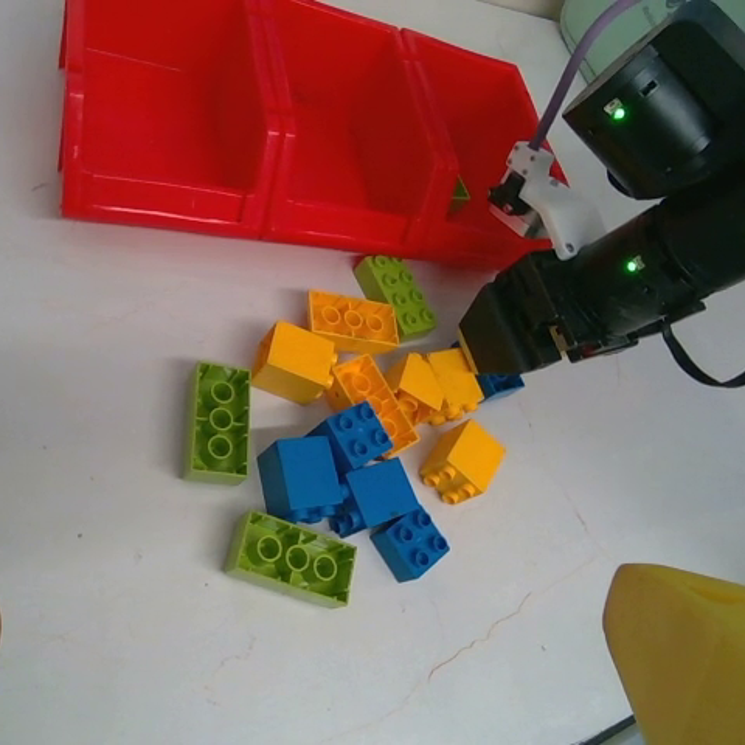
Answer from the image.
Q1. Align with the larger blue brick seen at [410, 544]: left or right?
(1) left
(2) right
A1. (2)

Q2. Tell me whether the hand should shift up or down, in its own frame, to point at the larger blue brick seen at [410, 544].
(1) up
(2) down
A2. (2)

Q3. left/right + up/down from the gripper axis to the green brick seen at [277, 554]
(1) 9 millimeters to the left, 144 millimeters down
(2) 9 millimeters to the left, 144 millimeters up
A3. (1)

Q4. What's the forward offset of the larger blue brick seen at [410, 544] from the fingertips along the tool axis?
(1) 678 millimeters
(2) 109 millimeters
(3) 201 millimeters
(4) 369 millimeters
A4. (3)

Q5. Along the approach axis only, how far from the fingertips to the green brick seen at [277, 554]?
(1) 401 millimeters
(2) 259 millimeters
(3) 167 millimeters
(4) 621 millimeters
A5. (3)

